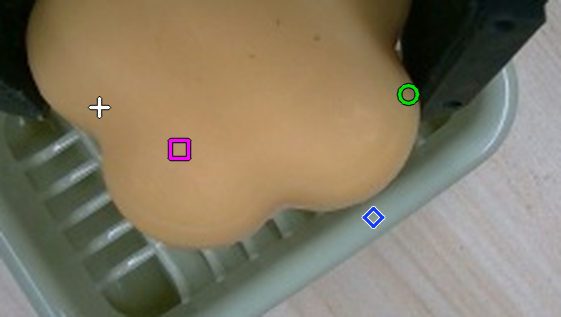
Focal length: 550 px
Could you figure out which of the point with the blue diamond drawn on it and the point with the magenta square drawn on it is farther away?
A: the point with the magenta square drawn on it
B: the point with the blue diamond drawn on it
B: the point with the blue diamond drawn on it
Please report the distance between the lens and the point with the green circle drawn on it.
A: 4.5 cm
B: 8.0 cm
B: 8.0 cm
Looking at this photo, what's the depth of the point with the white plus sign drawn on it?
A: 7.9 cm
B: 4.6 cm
A: 7.9 cm
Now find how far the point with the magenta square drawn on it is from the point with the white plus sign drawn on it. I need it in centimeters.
1.4 cm
